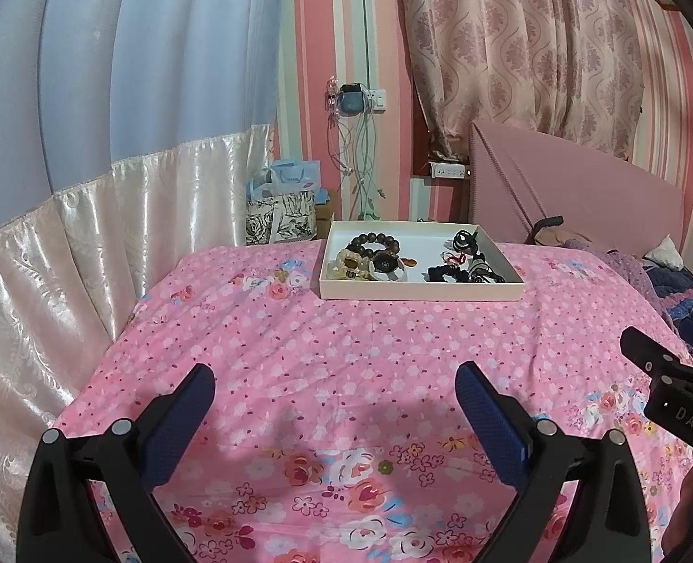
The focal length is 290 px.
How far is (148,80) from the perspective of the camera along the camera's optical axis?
13.01 inches

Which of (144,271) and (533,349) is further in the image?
(144,271)

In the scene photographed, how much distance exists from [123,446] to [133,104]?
1.721ft

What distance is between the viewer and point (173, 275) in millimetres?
492

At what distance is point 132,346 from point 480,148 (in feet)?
4.017

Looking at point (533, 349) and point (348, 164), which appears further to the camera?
point (348, 164)

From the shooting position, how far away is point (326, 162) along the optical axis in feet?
3.721

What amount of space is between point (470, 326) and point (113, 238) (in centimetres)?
53.9

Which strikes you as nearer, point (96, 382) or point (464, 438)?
point (464, 438)

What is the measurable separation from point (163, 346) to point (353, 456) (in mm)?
286

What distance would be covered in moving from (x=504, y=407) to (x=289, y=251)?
0.532m

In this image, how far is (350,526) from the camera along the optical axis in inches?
6.86

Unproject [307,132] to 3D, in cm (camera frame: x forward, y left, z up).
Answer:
(106.7, 15.0, 59.6)

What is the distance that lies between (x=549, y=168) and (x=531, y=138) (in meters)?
0.154

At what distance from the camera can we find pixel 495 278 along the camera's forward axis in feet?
1.557

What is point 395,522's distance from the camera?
0.176 metres

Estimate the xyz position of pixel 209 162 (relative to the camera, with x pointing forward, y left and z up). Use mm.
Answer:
(568, 303, 267)

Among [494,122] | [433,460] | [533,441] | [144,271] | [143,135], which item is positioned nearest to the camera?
[533,441]

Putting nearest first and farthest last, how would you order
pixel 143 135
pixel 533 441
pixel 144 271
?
pixel 533 441 < pixel 143 135 < pixel 144 271

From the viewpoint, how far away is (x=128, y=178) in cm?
37.4

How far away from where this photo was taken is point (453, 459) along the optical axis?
8.79 inches

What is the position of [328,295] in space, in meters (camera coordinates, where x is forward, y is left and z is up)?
(0.441, 0.027, -0.020)

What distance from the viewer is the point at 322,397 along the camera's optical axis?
0.966 ft
